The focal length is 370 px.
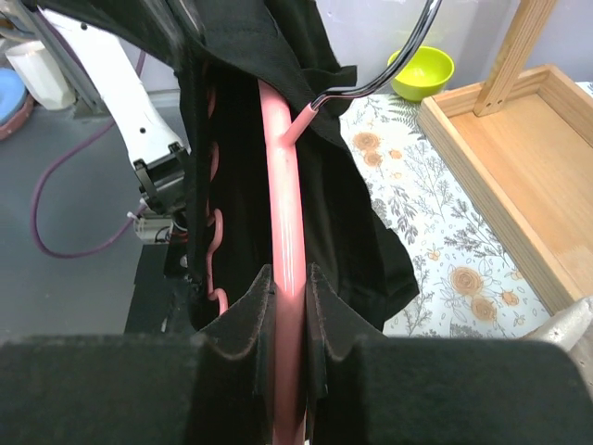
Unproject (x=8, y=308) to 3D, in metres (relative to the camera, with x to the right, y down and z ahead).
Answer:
(-0.418, 0.119, 0.522)

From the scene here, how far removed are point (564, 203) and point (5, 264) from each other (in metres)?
0.849

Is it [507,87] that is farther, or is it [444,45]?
[444,45]

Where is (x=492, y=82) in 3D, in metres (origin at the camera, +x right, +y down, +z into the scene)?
(0.306, -0.225, 0.564)

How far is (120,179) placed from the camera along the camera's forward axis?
63.1 cm

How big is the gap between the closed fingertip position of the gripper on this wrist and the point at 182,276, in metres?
0.407

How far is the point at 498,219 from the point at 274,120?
1.503ft

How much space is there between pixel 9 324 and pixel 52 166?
11.66 inches

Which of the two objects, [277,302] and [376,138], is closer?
[277,302]

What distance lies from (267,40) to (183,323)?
423 mm

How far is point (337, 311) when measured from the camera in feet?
0.313

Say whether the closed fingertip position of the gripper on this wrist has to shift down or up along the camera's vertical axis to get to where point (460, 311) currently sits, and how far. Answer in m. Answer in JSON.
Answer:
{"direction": "down", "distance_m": 0.088}

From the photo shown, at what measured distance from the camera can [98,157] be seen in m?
0.665

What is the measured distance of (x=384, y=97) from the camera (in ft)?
2.210

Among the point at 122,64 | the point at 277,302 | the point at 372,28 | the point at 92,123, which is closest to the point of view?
the point at 277,302

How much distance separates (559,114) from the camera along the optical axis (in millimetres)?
605

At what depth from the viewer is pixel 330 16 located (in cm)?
61.1

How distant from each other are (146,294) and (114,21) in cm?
44.9

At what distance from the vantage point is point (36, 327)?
0.502 metres

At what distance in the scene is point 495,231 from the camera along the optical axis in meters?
0.505

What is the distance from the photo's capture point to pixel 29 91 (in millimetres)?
722

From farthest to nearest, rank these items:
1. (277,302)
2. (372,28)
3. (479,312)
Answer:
(372,28) > (479,312) > (277,302)

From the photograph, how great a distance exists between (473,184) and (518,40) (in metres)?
0.208

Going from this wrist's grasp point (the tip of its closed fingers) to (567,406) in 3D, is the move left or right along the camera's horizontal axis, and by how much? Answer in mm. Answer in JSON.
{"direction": "right", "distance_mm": 24}

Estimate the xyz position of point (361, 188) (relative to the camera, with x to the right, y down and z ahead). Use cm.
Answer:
(3.1, -1.8, 17.1)

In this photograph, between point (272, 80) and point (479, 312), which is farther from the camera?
point (479, 312)

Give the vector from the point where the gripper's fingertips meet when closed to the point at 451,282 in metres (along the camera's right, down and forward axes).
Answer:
(0.206, 0.054, 0.330)
